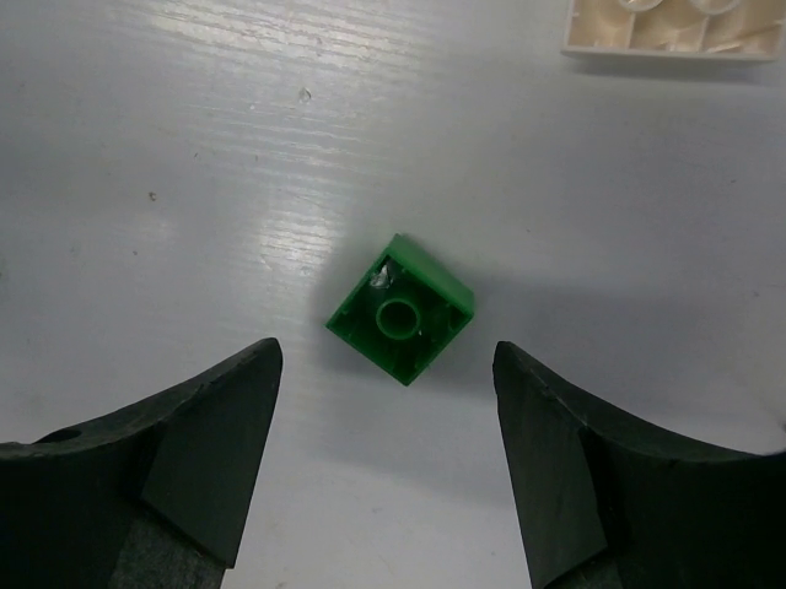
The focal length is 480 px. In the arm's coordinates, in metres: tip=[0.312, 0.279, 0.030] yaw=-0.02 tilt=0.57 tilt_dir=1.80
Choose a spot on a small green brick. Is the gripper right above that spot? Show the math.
Small green brick: at (399, 309)
Where the gripper would land: (385, 351)
Gap right in the image ≈ 0.004 m
Gap up in the image ≈ 0.013 m
Image right, in the arm's axes = (cos(yaw), sin(yaw)) = (cos(-0.02), sin(-0.02)) = (1.000, -0.020)
Image up, in the arm's axes = (-sin(yaw), cos(yaw)) = (0.020, 1.000)
Move = gap right × image right + gap up × image up = 0.004 × (1.000, -0.020) + 0.013 × (0.020, 1.000) = (0.004, 0.013) m
New position = tip + move = (0.312, 0.279) + (0.004, 0.013) = (0.316, 0.292) m
Distance to move = √(0.004² + 0.013²) = 0.014 m
Lined up (within 0.02 m)? 0.014 < 0.02, so yes
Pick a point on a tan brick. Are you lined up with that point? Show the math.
Tan brick: at (669, 31)
Where the gripper would land: (385, 351)
Gap right in the image ≈ 0.066 m
Gap up in the image ≈ 0.085 m
Image right, in the arm's axes = (cos(yaw), sin(yaw)) = (cos(-0.02), sin(-0.02)) = (1.000, -0.020)
Image up, in the arm's axes = (-sin(yaw), cos(yaw)) = (0.020, 1.000)
Move = gap right × image right + gap up × image up = 0.066 × (1.000, -0.020) + 0.085 × (0.020, 1.000) = (0.068, 0.084) m
New position = tip + move = (0.312, 0.279) + (0.068, 0.084) = (0.380, 0.363) m
Distance to move = √(0.068² + 0.084²) = 0.108 m
Lined up (within 0.02 m)? 0.108 ≥ 0.02, so no
